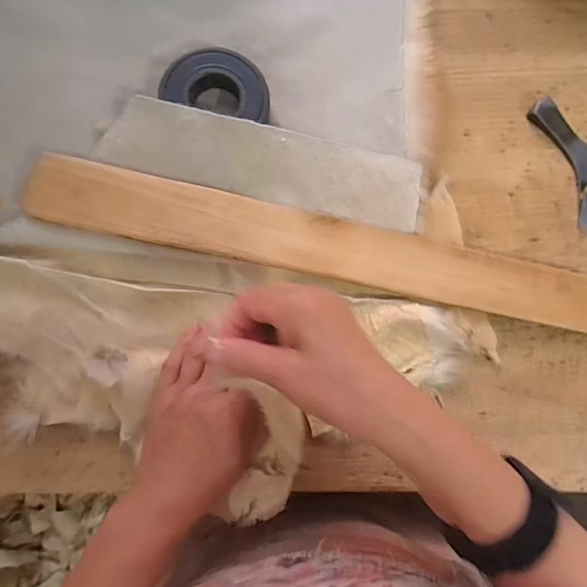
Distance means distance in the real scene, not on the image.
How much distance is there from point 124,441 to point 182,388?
0.065 m

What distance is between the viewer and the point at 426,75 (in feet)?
1.246

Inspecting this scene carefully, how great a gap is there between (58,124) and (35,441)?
24.9 centimetres

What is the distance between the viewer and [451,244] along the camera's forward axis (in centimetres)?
37.9

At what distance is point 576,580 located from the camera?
0.751 ft

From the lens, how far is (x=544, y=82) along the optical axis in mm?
406

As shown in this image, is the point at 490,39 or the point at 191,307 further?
the point at 490,39

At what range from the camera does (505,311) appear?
36.6 cm

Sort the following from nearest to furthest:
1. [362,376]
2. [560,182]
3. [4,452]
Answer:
[362,376] < [4,452] < [560,182]

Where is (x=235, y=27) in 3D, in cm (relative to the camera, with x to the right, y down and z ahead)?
(-5.0, -23.5, 38.5)

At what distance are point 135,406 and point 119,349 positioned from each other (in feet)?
0.156

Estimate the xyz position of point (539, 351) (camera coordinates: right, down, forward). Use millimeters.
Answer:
(224, 52, 385)

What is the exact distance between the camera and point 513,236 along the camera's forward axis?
39.4 centimetres

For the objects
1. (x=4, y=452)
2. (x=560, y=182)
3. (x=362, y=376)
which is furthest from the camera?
(x=560, y=182)

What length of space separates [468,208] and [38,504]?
120.2 centimetres

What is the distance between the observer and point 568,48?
41.2 centimetres

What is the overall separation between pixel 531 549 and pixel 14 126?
46.1 cm

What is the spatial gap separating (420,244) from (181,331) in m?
0.213

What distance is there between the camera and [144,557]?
0.951 feet

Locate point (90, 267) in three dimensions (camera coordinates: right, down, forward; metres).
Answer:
(-0.159, -0.021, 0.356)

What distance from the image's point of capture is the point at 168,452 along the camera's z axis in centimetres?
32.3

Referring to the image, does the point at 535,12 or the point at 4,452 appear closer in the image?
the point at 4,452

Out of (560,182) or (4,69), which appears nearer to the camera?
(4,69)
